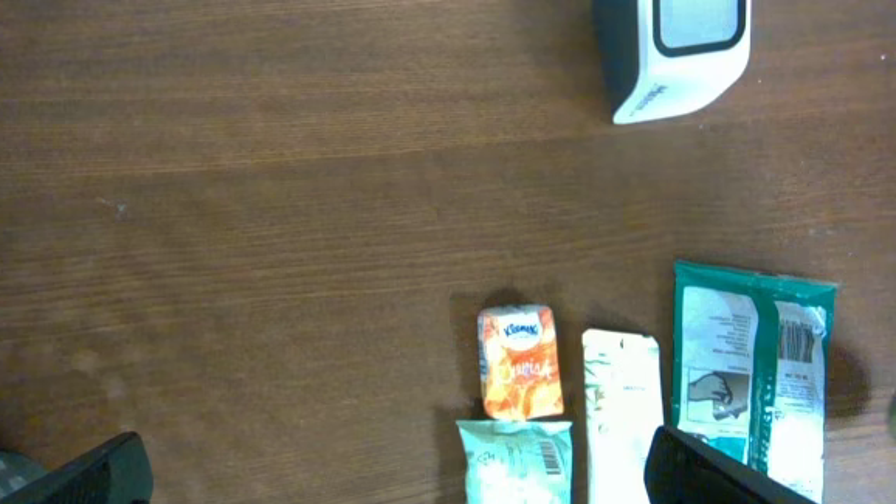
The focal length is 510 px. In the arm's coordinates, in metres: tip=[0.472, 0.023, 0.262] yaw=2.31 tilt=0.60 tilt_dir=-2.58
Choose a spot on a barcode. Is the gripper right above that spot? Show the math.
Barcode: at (794, 332)
Where the gripper would land: (353, 376)
Offset right in the image ≈ 0.345 m
Offset up in the image ≈ 0.037 m
Image right, in the arm's axes = (cos(yaw), sin(yaw)) = (cos(2.31), sin(2.31)) = (-0.674, 0.739)
Image up, in the arm's axes = (-sin(yaw), cos(yaw)) = (-0.739, -0.674)
Move = offset right × image right + offset up × image up = 0.345 × (-0.674, 0.739) + 0.037 × (-0.739, -0.674) = (-0.260, 0.230) m
Target = tip + move = (0.472, 0.023) + (-0.260, 0.230) = (0.212, 0.253) m
Distance to move = √((-0.260)² + 0.230²) = 0.347 m
Lined up (within 0.02 m)? 0.347 ≥ 0.02, so no
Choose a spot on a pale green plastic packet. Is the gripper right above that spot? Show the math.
Pale green plastic packet: at (518, 452)
Where the gripper would land: (353, 376)
Offset right in the image ≈ 0.113 m
Offset up in the image ≈ -0.049 m
Image right, in the arm's axes = (cos(yaw), sin(yaw)) = (cos(2.31), sin(2.31)) = (-0.674, 0.739)
Image up, in the arm's axes = (-sin(yaw), cos(yaw)) = (-0.739, -0.674)
Move = offset right × image right + offset up × image up = 0.113 × (-0.674, 0.739) + (-0.049) × (-0.739, -0.674) = (-0.040, 0.117) m
Target = tip + move = (0.472, 0.023) + (-0.040, 0.117) = (0.432, 0.140) m
Distance to move = √((-0.040)² + 0.117²) = 0.124 m
Lined up (within 0.02 m)? 0.124 ≥ 0.02, so no
